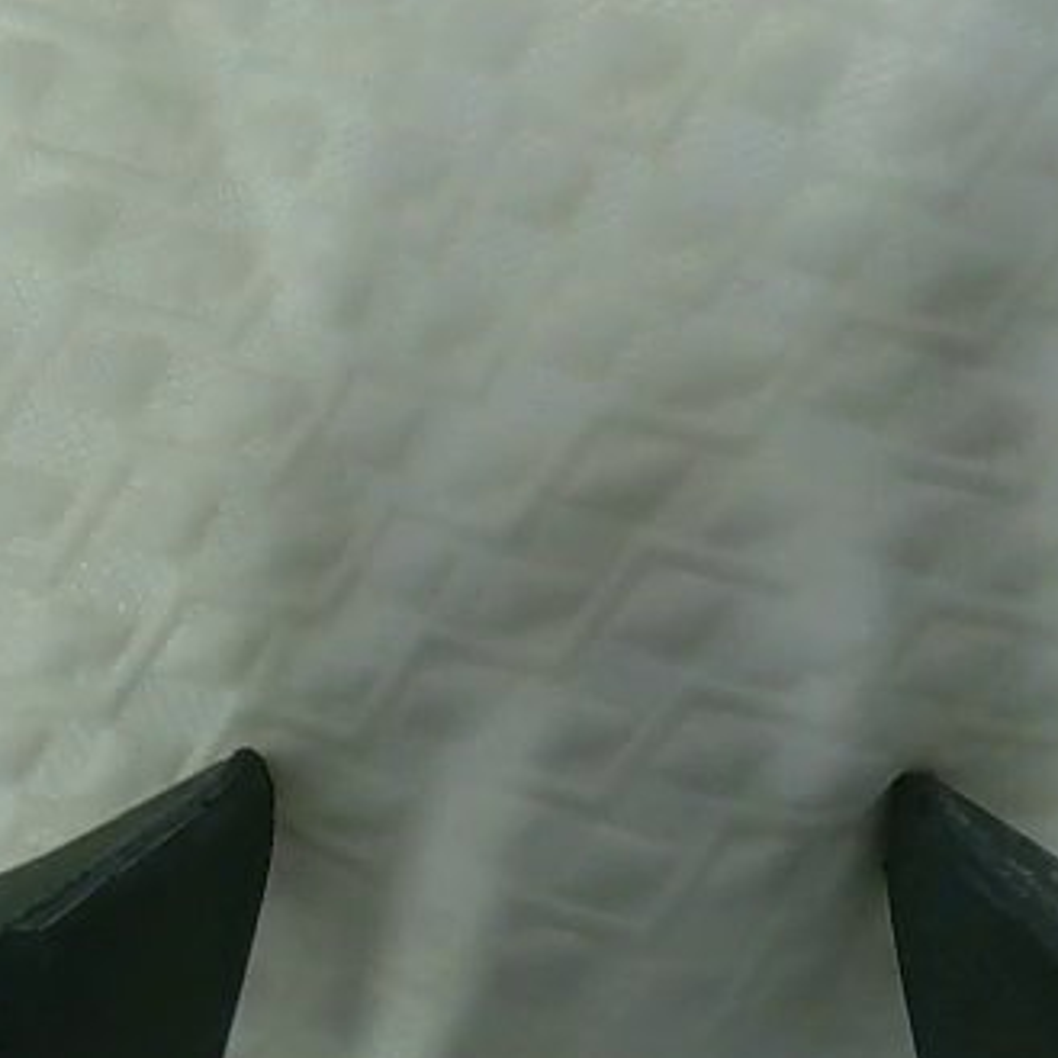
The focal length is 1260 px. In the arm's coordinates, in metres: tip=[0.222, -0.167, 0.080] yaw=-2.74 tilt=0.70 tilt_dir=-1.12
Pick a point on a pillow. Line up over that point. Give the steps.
Pillow: pixel (570, 352)
Spot straight below the gripper: (575, 797)
Error right in the image ≈ -0.001 m
Error up in the image ≈ 0.051 m
Image right, in the arm's axes = (cos(yaw), sin(yaw)) = (cos(-2.74), sin(-2.74)) = (-0.920, -0.391)
Image up, in the arm's axes = (-sin(yaw), cos(yaw)) = (0.391, -0.920)
Move = error right × image right + error up × image up = -0.001 × (-0.920, -0.391) + 0.051 × (0.391, -0.920) = (0.021, -0.047) m
New position = tip + move = (0.222, -0.167) + (0.021, -0.047) = (0.243, -0.214) m
Length of the move = √(0.021² + (-0.047)²) = 0.051 m
Lined up to begin with (within 0.02 m)? 0.051 ≥ 0.02, so no
